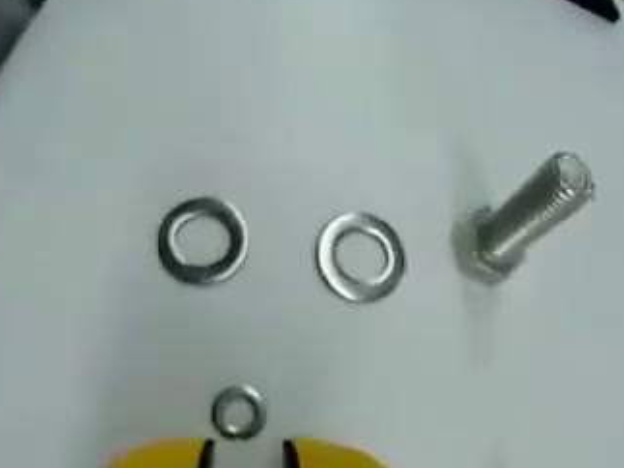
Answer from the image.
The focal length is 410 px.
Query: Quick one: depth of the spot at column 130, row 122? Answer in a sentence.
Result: In this image, the depth of the spot at column 130, row 122 is roughly 16.9 cm.
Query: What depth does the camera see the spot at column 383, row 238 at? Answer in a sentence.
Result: From the look of it, the spot at column 383, row 238 is 16.2 cm from the camera.
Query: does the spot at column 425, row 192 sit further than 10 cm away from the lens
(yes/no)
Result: yes
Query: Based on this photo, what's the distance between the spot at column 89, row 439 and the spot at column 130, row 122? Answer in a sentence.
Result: In the real scene, the spot at column 89, row 439 and the spot at column 130, row 122 are separated by 13.6 cm, point to point.
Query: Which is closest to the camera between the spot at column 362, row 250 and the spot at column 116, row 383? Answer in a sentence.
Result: Checking the spot at column 362, row 250 against the spot at column 116, row 383, the one with less depth is the spot at column 116, row 383.
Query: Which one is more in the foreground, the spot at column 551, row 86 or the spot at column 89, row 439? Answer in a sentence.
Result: Out of the spot at column 551, row 86 and the spot at column 89, row 439, closest to the camera is the spot at column 89, row 439.
